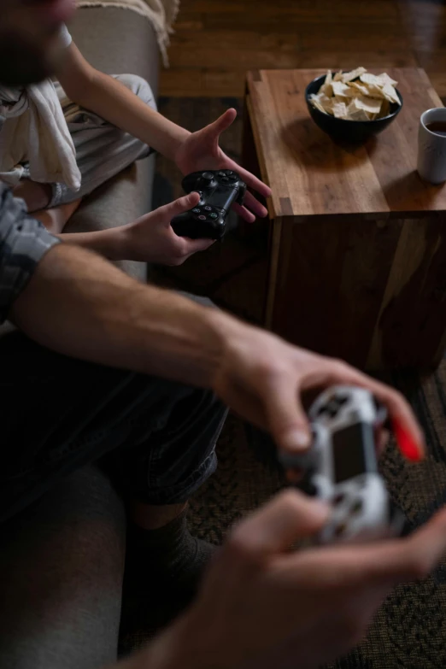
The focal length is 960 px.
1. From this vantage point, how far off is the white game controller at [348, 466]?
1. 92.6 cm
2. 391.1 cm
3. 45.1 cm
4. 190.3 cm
1
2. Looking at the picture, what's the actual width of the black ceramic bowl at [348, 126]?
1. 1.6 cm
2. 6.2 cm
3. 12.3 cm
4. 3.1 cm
3
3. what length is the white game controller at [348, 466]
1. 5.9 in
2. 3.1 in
1
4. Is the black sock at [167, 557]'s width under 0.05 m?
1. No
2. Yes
1
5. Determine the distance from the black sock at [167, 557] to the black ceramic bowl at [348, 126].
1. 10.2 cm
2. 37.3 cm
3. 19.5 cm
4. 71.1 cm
4
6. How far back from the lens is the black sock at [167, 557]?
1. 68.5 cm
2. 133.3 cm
2
